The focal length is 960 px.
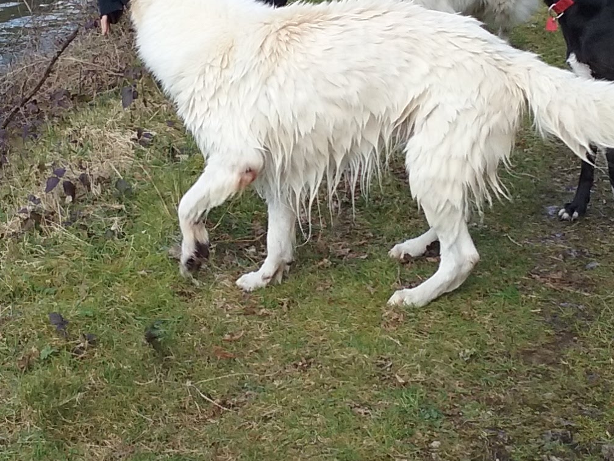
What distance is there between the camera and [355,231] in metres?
5.60

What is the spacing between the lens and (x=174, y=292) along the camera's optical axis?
4.96 m

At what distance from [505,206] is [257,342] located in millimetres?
2031

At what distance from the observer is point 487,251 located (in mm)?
5318

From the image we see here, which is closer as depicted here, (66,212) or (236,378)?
(236,378)

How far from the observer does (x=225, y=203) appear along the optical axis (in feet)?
18.4

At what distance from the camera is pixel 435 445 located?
3.87 m

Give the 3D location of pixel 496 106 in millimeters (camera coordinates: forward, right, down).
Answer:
(4294, 848, -557)

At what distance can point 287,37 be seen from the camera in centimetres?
452

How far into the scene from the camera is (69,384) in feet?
14.0

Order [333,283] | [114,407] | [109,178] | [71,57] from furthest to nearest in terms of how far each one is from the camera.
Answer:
1. [71,57]
2. [109,178]
3. [333,283]
4. [114,407]

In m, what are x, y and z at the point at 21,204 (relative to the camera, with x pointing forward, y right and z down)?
(6.44, -1.90, -0.18)

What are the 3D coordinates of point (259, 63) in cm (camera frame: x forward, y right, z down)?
(452, -23, -79)

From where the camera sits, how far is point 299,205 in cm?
500

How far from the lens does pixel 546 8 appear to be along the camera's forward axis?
9160mm

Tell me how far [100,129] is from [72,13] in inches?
200

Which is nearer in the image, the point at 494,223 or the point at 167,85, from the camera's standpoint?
the point at 167,85

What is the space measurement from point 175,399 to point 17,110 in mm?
4973

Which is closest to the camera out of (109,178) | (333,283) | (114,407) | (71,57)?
(114,407)

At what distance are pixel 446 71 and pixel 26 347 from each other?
232cm

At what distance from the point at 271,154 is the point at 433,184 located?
0.79 m

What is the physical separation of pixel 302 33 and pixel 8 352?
2024mm
